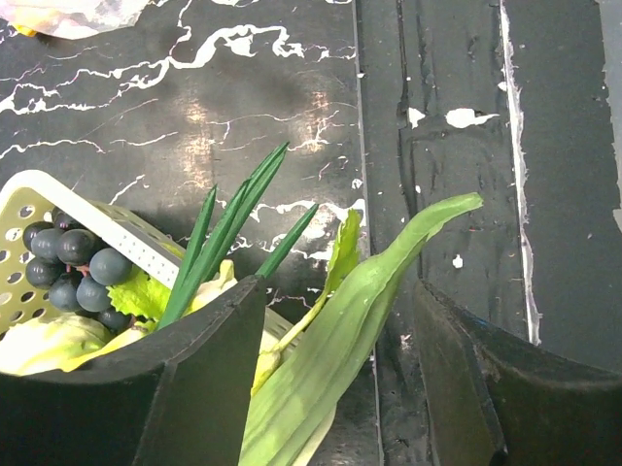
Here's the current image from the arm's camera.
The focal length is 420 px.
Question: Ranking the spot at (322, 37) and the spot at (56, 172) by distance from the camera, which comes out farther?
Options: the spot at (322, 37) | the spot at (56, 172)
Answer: the spot at (56, 172)

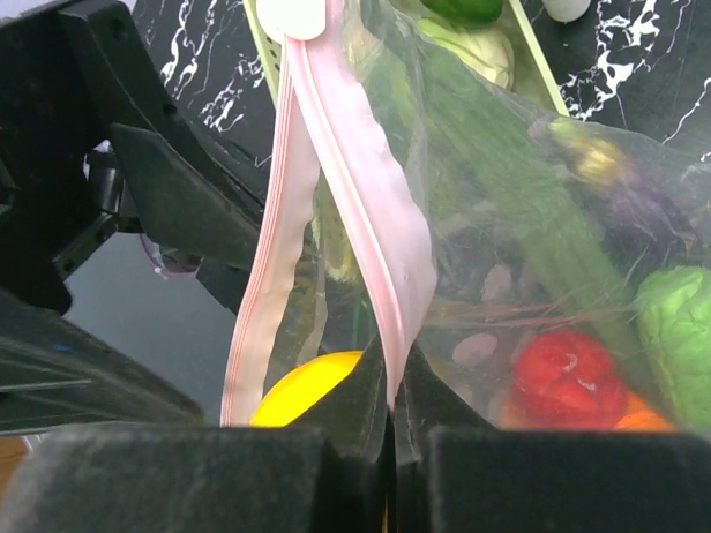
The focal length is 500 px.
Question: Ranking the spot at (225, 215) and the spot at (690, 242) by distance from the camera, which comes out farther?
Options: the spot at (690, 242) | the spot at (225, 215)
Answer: the spot at (690, 242)

